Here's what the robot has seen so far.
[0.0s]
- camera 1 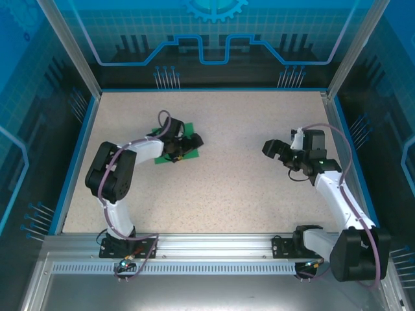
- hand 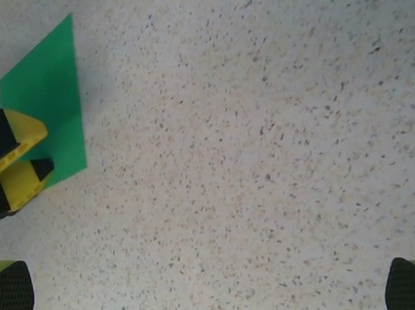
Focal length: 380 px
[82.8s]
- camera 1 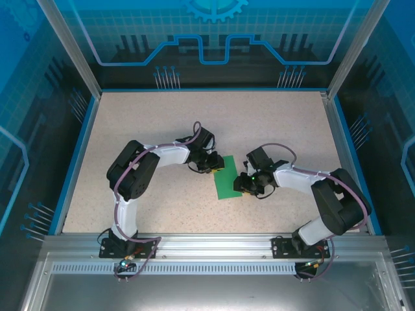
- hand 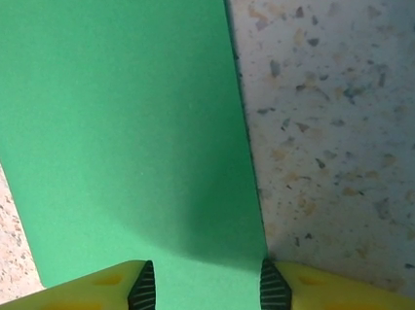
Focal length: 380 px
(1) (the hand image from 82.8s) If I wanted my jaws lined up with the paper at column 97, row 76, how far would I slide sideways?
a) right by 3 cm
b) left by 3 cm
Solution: b
